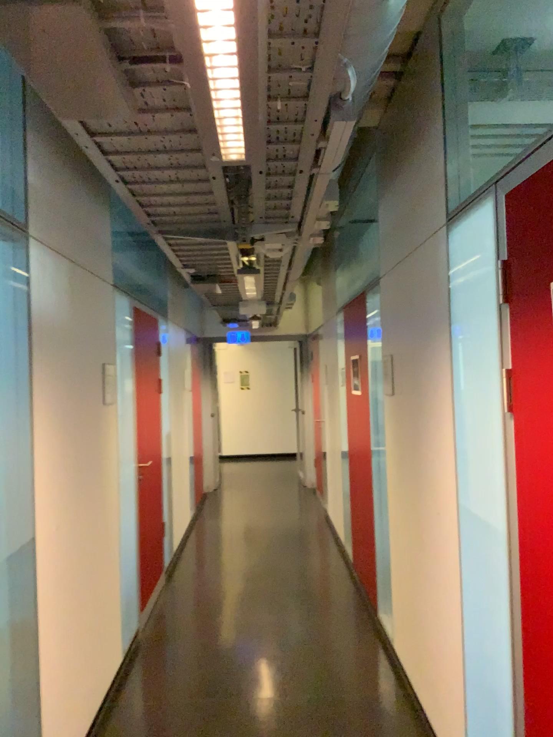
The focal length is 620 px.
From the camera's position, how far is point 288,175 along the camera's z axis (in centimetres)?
223

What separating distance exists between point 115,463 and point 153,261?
1.34m

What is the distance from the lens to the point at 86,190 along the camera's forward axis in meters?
2.99

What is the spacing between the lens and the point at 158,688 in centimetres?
320

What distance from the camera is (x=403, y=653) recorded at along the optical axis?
9.97 ft

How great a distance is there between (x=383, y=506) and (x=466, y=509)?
1514mm

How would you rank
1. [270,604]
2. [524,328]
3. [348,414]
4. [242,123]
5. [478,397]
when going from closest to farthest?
1. [242,123]
2. [524,328]
3. [478,397]
4. [270,604]
5. [348,414]

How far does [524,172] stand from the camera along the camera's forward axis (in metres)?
1.59

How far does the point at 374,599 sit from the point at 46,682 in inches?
88.5

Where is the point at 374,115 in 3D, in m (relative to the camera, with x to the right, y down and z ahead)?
(0.54, -1.33, 3.36)

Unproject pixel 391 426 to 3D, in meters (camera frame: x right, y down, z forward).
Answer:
(0.61, 0.34, 3.23)

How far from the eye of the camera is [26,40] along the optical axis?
3.78 feet

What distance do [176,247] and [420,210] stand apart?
1.45 m

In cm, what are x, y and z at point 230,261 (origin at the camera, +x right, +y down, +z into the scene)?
(-27, -60, 378)

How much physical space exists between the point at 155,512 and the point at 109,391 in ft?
5.30

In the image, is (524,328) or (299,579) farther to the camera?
(299,579)

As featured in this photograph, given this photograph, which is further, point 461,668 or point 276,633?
point 276,633

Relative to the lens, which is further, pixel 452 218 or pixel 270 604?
pixel 270 604

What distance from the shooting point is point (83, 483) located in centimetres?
280

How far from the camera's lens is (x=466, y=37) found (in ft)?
8.48

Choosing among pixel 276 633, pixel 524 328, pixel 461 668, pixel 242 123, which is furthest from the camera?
pixel 276 633

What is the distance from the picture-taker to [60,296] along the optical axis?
2.55 meters

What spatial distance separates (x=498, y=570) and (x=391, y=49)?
82.7 inches
